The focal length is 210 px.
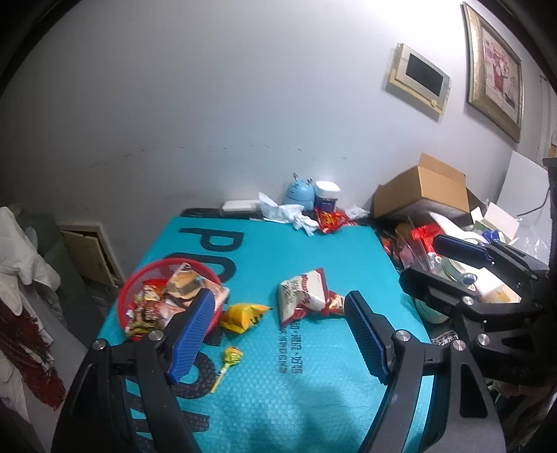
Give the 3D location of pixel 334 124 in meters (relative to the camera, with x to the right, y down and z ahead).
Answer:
(0.159, -0.315, 0.529)

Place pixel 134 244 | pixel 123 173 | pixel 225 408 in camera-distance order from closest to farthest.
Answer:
pixel 225 408 → pixel 123 173 → pixel 134 244

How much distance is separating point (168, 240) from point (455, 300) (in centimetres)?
54.7

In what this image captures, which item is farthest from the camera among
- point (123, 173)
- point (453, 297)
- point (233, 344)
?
point (123, 173)

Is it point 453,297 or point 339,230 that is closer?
point 453,297

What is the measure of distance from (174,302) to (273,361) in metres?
0.172

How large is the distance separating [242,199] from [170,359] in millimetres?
615

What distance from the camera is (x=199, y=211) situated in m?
0.624

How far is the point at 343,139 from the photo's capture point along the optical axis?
555mm

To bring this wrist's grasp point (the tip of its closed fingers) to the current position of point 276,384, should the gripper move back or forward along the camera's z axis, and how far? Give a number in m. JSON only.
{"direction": "forward", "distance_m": 0.115}

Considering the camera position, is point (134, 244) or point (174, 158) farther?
point (134, 244)

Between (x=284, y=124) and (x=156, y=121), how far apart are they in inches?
15.06

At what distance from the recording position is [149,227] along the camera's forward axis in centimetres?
69.7

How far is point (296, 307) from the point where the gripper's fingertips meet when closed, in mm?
225

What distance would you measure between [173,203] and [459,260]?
734 millimetres

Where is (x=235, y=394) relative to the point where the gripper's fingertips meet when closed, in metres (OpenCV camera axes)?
(-0.057, 0.179, 0.097)

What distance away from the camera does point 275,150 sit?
1.872ft

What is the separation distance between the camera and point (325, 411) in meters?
0.212

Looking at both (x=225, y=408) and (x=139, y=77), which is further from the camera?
(x=139, y=77)

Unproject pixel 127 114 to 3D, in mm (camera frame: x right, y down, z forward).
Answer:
(-467, -378, 464)

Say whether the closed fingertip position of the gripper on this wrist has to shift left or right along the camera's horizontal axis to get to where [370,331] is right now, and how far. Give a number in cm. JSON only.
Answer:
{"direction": "right", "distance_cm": 4.0}

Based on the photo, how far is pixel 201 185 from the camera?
62.1cm

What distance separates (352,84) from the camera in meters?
0.457

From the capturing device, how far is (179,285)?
29.6cm

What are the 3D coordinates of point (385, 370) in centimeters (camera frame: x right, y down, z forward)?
(4.0, 4.9, 6.0)

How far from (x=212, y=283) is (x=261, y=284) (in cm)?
12.9

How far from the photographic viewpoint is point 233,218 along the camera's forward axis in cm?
59.0
